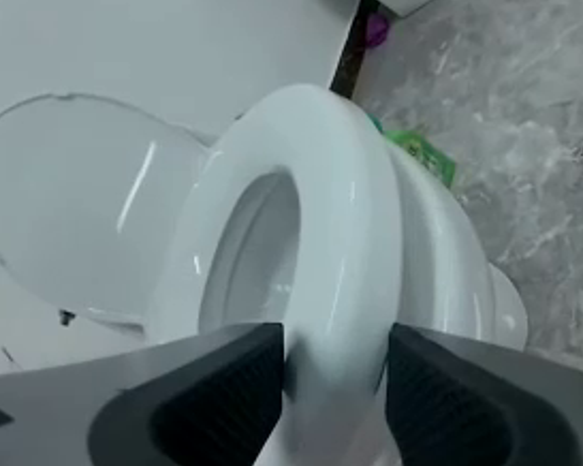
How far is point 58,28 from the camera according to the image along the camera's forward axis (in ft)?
2.22

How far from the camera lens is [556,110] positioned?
0.42 meters

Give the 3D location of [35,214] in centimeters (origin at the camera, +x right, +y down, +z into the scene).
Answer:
(-43.2, -1.4, 48.2)

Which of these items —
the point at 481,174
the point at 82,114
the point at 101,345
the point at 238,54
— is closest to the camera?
the point at 82,114

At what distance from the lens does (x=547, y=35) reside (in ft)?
1.46

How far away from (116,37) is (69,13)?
0.508ft

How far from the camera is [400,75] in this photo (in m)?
0.87

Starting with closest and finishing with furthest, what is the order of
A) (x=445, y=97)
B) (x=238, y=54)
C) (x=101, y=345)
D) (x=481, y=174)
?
(x=481, y=174)
(x=445, y=97)
(x=101, y=345)
(x=238, y=54)

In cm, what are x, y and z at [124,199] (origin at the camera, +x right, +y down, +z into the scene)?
(-27.8, -4.8, 51.6)

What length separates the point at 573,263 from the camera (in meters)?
0.37

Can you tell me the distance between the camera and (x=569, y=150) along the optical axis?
0.40m

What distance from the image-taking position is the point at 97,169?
0.51 meters

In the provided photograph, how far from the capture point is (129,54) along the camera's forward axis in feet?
2.53

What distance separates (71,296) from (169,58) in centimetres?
68.1

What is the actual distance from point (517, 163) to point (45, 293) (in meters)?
0.84

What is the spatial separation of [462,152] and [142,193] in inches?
24.46

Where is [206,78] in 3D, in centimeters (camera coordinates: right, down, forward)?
(-26.3, -44.7, 87.6)

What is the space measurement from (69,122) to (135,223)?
0.701 ft

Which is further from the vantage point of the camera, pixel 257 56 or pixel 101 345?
pixel 257 56

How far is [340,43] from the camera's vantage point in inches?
42.35

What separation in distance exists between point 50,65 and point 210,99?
1.490ft

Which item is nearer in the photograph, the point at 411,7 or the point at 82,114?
the point at 82,114

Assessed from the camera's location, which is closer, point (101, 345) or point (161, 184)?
point (161, 184)
